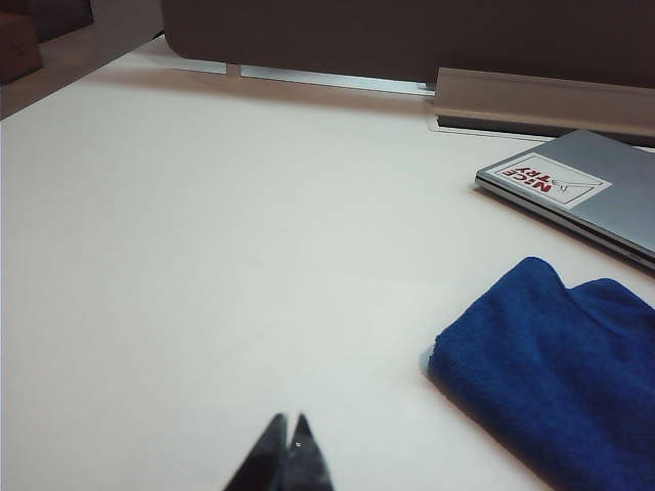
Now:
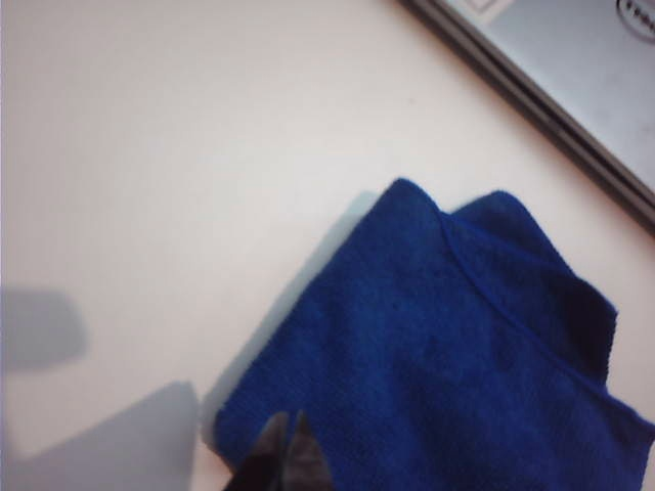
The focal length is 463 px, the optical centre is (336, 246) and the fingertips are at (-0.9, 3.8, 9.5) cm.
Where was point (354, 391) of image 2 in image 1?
[513, 343]
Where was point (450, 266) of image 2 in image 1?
[570, 304]
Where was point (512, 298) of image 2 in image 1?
[623, 331]
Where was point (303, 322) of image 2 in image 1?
[476, 309]
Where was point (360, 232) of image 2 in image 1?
[504, 276]
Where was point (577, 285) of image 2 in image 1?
out of view
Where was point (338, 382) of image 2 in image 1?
[501, 334]
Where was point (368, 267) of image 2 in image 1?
[513, 285]
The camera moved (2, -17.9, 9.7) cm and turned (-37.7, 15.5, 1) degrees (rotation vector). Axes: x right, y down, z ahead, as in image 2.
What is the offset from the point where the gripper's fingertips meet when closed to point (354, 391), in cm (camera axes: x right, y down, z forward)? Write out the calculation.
Same point in image 1: (513, 343)
Lens distortion: small
Without the rotation = (513, 343) rotated by (37.7, -15.5, -1) degrees = (384, 21)
Disparity in y = 21 − 391 = -370 px
Pixels from centre = 21 − 246 = -225 px
Depth = (focal length × move down − pixels from centre × move ahead) ÷ disparity = (463 × (-17.9) − (-225) × 9.7) ÷ (-370) = (-8287.7 − (-2182.5)) ÷ (-370) = -6105.2 ÷ (-370) = 16.5 cm
Right of the camera = (x − centre x) × depth ÷ focal length = (354 − 336) × 16.5 ÷ 463 = 0.6 cm
Down from the camera = (y − centre y) × depth ÷ focal length = (391 − 246) × 16.5 ÷ 463 = 5.2 cm
Offset = (right, down, depth) − fingertips = (0.6, 5.2, 16.5) − (-0.9, 3.8, 9.5) = (1.5, 1.4, 7.0) cm
Would closing now pinch that exact spot? no
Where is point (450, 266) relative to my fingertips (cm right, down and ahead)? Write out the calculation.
Same point in image 1: (570, 304)
Lens distortion: small
Without the rotation = (570, 304) rotated by (37.7, -15.5, -1) degrees = (445, -22)
Disparity in y = -22 − 266 = -288 px
Pixels from centre = -22 − 246 = -268 px
Depth = (focal length × move down − pixels from centre × move ahead) ÷ disparity = (463 × (-17.9) − (-268) × 9.7) ÷ (-288) = (-8287.7 − (-2599.6)) ÷ (-288) = -5688.1 ÷ (-288) = 19.8 cm
Right of the camera = (x − centre x) × depth ÷ focal length = (450 − 336) × 19.8 ÷ 463 = 4.9 cm
Down from the camera = (y − centre y) × depth ÷ focal length = (266 − 246) × 19.8 ÷ 463 = 0.9 cm
Offset = (right, down, depth) − fingertips = (4.9, 0.9, 19.8) − (-0.9, 3.8, 9.5) = (5.8, -2.9, 10.3) cm
Would closing now pinch that exact spot? no
